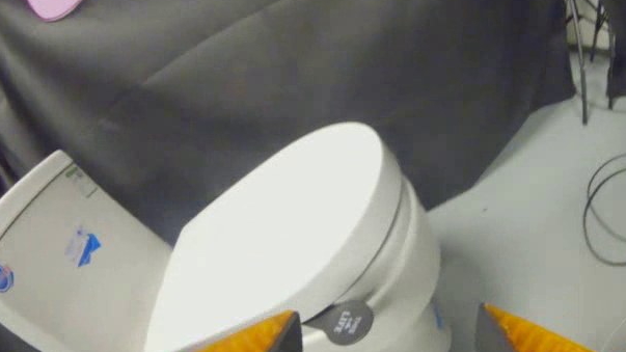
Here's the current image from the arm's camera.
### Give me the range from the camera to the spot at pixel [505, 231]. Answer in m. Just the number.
0.498

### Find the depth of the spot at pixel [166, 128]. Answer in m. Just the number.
0.475

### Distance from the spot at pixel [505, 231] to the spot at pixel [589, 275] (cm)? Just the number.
18.2

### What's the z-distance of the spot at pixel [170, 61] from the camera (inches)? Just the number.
16.7

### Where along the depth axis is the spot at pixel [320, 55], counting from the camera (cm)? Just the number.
43.5

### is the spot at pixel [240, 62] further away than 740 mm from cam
no

